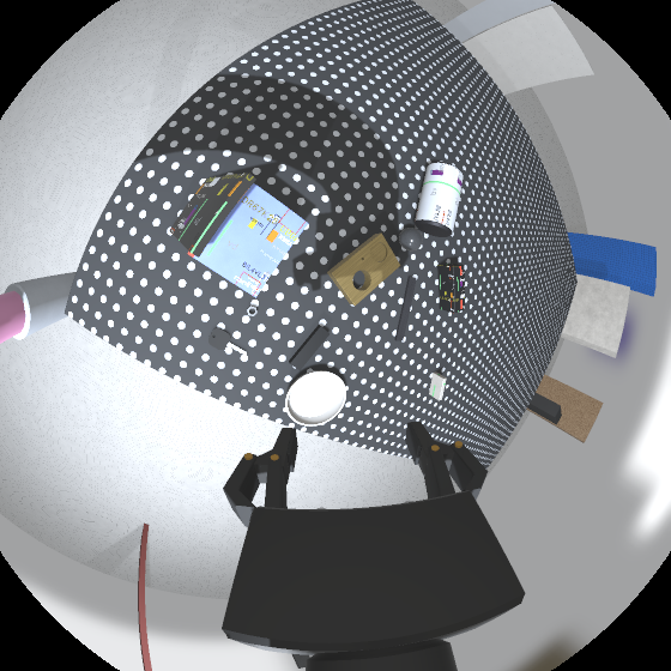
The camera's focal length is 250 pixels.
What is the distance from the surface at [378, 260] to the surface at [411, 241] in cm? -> Approximately 6 cm
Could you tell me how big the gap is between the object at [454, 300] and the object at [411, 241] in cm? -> Approximately 7 cm
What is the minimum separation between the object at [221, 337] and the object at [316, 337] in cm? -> Approximately 6 cm
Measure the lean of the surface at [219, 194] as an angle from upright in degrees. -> Approximately 28 degrees
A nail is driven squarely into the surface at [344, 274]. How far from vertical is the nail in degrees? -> Approximately 1 degree
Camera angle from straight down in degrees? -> Approximately 28 degrees
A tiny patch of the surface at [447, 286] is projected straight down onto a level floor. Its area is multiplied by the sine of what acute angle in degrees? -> Approximately 1 degree
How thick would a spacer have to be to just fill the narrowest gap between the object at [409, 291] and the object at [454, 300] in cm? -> Approximately 6 cm
